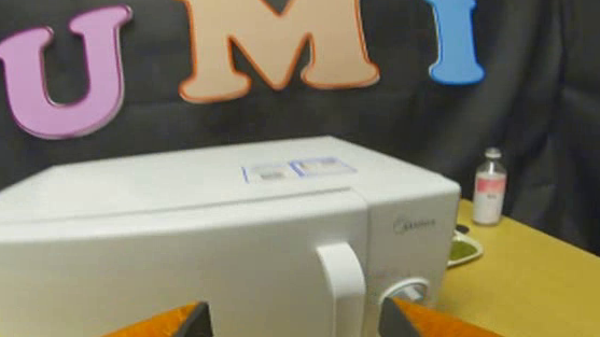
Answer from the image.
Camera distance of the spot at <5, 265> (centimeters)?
15.9
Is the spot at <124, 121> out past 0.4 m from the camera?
Yes.
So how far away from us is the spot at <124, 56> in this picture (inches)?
20.8
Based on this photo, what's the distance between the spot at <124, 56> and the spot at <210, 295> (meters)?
0.528
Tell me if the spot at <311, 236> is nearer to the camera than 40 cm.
Yes.
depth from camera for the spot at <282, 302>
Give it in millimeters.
214
